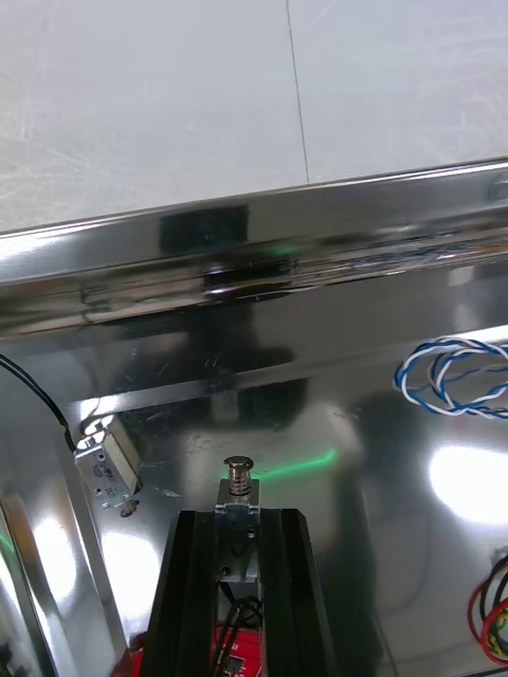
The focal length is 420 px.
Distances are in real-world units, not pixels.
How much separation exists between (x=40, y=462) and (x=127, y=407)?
0.114 ft

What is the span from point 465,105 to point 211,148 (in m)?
0.08

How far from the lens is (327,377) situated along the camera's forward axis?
139mm

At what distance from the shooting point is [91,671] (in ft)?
0.51

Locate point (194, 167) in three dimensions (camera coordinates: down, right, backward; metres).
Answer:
(-0.047, -0.015, -0.122)

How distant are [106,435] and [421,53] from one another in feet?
0.49

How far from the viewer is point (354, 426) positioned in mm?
144

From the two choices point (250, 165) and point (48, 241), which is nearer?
point (48, 241)

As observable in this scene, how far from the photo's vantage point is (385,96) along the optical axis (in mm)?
123

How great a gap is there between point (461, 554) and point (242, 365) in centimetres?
11.8

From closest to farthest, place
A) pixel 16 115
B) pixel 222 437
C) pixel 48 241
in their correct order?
pixel 48 241
pixel 16 115
pixel 222 437

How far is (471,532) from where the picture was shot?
0.523ft

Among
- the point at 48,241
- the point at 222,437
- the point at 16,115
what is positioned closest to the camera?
the point at 48,241

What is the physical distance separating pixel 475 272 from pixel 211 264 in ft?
0.29

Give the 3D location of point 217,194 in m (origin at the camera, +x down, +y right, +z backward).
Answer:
(-0.040, -0.008, -0.124)

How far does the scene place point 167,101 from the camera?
11.8 centimetres

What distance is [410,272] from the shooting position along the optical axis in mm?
134

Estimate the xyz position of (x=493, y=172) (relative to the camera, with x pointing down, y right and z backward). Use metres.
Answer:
(-0.038, 0.061, -0.100)

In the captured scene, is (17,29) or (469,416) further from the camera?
(469,416)

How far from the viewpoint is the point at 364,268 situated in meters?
0.13

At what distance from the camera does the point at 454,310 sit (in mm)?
139

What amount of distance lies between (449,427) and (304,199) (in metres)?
0.10

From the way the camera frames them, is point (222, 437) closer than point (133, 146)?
No
